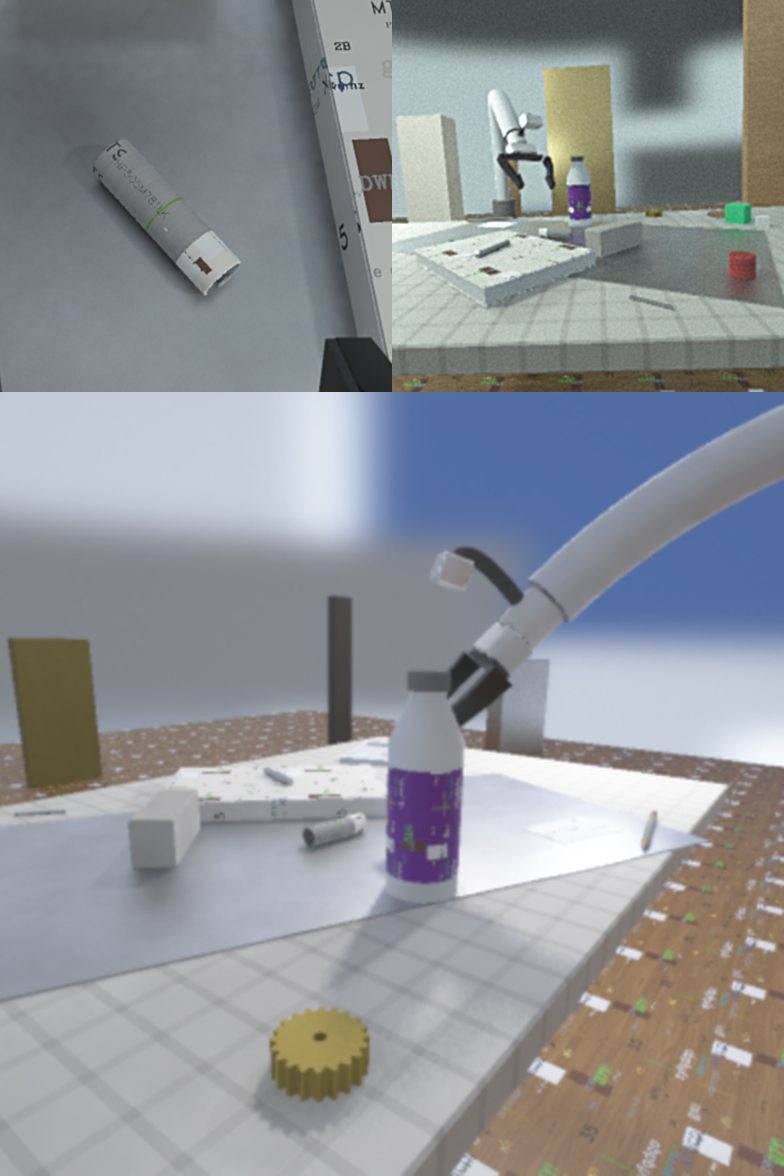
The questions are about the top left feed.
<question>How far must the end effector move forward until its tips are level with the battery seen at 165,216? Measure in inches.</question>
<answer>about 4.1 inches</answer>
